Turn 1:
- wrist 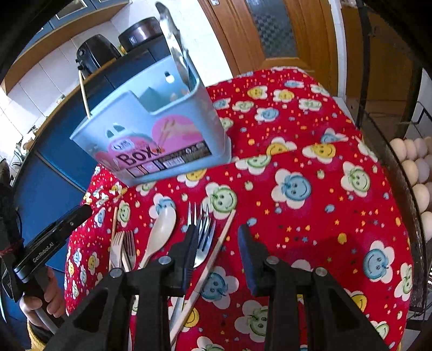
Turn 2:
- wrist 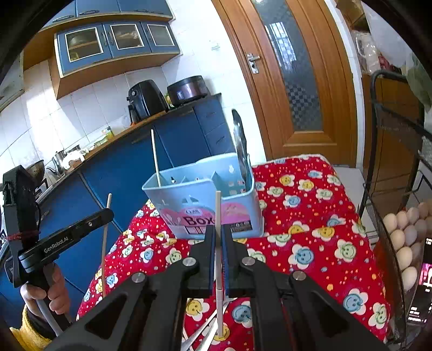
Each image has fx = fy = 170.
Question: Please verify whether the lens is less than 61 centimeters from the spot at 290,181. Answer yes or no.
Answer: Yes.

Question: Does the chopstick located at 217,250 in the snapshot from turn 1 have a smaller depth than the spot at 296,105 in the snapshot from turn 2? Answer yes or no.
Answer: Yes.

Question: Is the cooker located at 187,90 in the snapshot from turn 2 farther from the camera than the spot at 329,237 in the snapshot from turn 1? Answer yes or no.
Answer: Yes.

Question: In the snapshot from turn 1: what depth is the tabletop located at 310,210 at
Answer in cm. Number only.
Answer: 13.1

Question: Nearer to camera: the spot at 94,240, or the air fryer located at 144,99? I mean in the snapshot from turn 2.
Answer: spot at 94,240

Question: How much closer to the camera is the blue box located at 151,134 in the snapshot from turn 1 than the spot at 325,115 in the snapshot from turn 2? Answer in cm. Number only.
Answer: 83.4

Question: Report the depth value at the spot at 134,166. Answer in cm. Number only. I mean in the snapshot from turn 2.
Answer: 73.5

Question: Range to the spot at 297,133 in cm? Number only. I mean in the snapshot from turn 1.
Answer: 18.8

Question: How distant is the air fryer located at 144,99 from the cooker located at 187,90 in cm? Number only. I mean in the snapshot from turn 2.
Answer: 36.3

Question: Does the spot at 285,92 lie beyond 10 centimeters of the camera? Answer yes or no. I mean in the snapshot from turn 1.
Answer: Yes.

